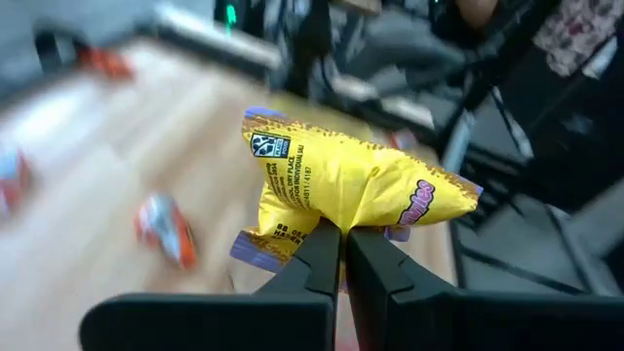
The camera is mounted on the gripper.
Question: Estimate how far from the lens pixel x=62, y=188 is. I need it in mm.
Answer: The depth is 401mm.

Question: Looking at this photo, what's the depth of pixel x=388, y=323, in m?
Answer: 0.061m.

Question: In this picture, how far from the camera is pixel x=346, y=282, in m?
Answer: Pixel x=346, y=282 sits about 0.094m away.

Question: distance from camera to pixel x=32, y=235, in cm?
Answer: Close to 35.2cm.

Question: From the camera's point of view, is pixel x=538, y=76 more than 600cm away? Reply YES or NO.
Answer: NO.

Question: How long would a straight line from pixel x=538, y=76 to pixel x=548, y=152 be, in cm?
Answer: Best guess: 305.3cm.

